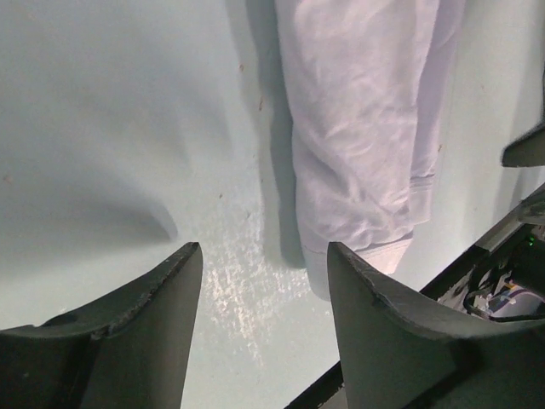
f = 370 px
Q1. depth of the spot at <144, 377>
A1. about 0.080 meters

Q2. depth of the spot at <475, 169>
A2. about 0.315 meters

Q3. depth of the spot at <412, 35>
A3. about 0.161 meters

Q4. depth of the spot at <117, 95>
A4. about 0.117 meters

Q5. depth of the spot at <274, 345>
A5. about 0.226 meters

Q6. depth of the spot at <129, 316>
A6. about 0.076 meters

